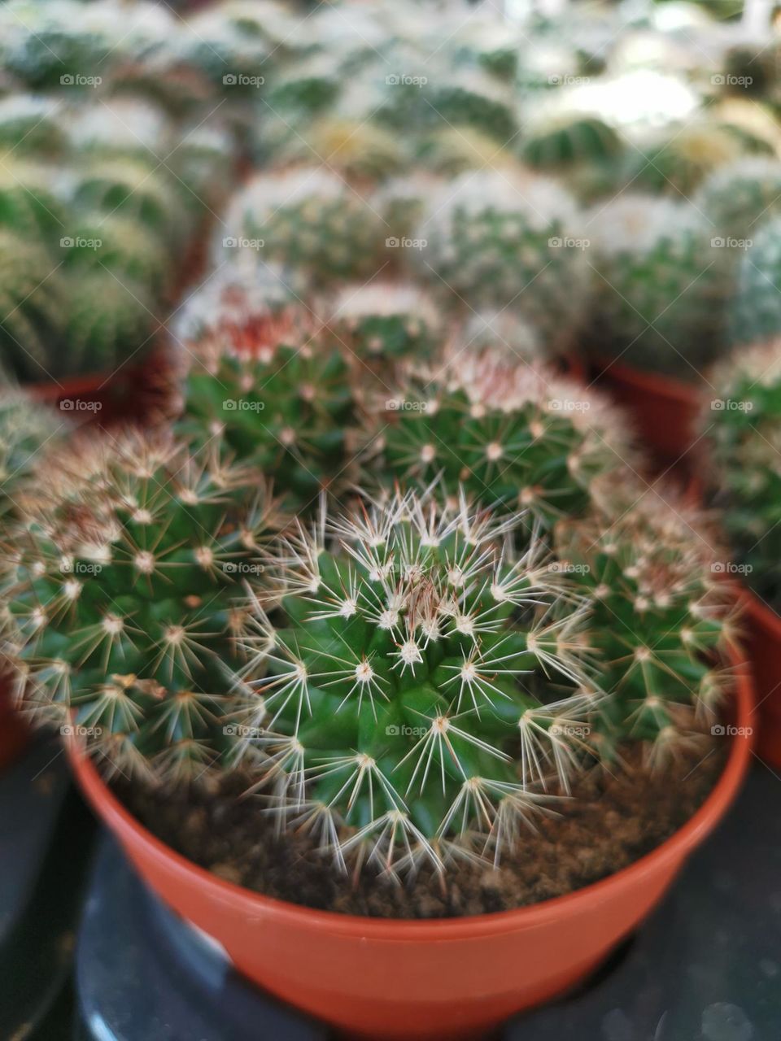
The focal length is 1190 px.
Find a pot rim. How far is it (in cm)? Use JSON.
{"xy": [467, 921], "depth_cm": 15.8}
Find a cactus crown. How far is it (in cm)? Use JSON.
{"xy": [410, 682], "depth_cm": 15.8}
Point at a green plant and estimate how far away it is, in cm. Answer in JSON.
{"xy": [500, 435], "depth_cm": 19.8}
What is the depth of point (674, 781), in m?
0.189
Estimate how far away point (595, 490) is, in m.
0.200
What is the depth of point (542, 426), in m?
0.200
